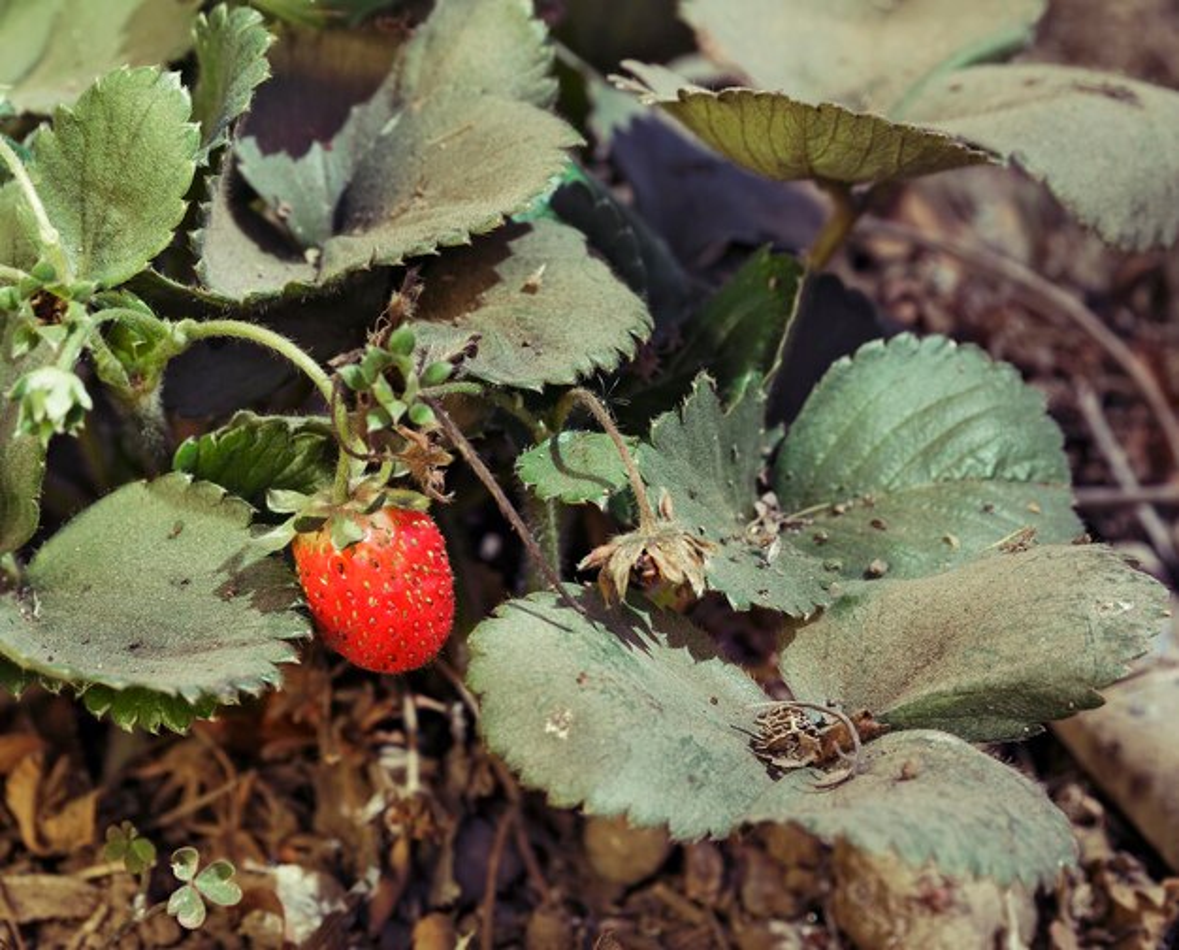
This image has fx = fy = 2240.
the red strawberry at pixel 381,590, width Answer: 0.02 metres.
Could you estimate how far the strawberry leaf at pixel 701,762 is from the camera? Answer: 0.33 metres.
